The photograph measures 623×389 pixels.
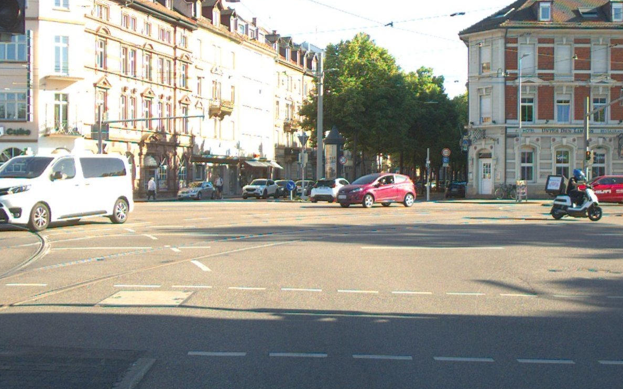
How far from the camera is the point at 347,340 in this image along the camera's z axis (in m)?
7.65

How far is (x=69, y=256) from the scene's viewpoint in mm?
14517

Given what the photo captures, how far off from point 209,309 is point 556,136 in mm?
51856

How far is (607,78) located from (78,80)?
36134mm

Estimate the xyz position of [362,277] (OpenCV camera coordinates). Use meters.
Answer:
(0.73, 1.13, 12.14)

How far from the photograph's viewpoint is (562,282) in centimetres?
1193

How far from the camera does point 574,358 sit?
7.17m

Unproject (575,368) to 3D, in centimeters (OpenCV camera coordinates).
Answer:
(211, 133, 679)

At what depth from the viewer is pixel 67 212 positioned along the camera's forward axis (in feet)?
71.9

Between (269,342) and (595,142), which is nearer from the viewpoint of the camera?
(269,342)

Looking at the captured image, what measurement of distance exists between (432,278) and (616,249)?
6.47 meters

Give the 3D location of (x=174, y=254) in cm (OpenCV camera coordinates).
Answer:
(-239, 100, 1490)

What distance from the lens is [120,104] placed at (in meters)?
64.4

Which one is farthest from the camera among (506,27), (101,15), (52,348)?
(101,15)

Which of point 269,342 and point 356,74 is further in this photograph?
point 356,74

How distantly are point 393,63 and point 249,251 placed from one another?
5549cm

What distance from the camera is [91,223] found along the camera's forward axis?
23.9 metres

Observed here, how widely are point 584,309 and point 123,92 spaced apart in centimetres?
5852

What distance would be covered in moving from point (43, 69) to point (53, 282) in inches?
1947

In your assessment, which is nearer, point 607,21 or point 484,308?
point 484,308

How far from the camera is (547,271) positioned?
1309 centimetres

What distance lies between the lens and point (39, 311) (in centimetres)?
877

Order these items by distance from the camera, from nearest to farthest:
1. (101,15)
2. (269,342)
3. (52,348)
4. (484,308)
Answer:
(52,348)
(269,342)
(484,308)
(101,15)
